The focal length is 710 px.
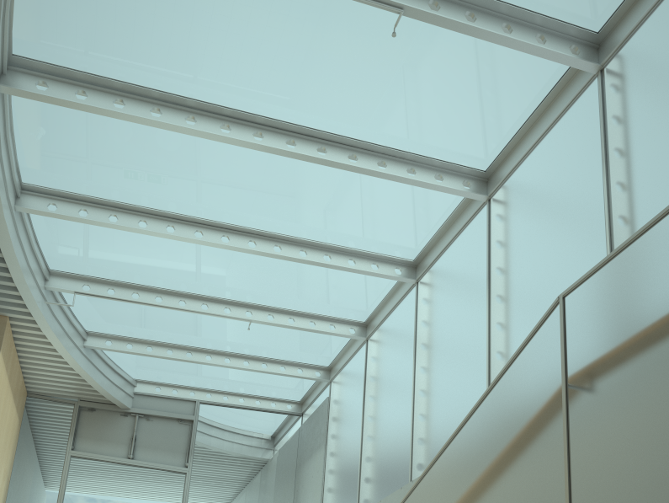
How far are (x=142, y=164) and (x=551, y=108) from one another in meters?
3.86

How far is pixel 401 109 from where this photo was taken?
23.0 ft

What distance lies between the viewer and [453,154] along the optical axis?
7.49 metres

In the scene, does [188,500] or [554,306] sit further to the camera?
[188,500]

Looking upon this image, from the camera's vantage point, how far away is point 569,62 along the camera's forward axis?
626 cm

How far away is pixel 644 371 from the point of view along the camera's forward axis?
7.38 ft

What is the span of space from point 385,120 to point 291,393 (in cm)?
688

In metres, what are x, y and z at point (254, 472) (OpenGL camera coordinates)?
(-1.44, -3.78, -12.29)

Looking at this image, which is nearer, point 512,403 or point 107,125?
point 512,403

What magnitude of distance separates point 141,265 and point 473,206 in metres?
4.08

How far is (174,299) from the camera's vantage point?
979 centimetres

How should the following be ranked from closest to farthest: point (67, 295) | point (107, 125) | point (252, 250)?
point (107, 125), point (252, 250), point (67, 295)

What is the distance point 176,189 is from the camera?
7.99 metres

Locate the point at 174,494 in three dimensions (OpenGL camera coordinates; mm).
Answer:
(-2749, -3972, -11631)

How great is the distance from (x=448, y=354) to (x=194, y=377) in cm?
605

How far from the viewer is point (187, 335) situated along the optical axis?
35.9ft

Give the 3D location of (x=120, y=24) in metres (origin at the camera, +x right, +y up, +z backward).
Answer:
(-1.63, 1.63, -6.28)

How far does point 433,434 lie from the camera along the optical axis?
7.37 metres

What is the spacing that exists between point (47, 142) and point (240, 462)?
6.76 m

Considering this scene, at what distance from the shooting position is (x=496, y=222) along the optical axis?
290 inches

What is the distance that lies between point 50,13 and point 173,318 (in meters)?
5.00

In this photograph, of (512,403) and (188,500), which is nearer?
(512,403)

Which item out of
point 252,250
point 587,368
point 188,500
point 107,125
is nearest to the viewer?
point 587,368
